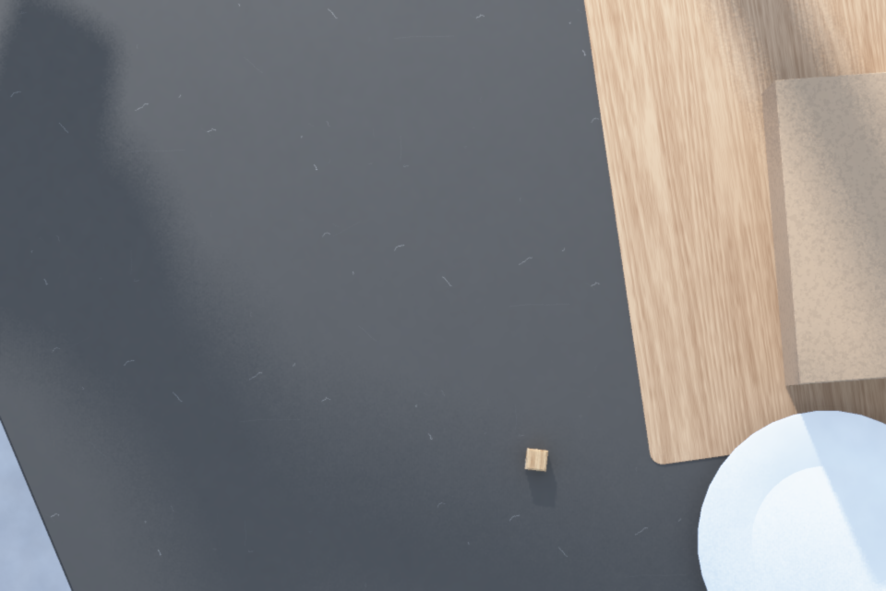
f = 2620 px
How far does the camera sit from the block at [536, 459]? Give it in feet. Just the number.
7.3

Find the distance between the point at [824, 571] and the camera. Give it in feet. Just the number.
7.3

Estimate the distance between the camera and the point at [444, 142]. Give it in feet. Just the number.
7.4

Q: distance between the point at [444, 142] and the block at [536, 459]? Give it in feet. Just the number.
0.9

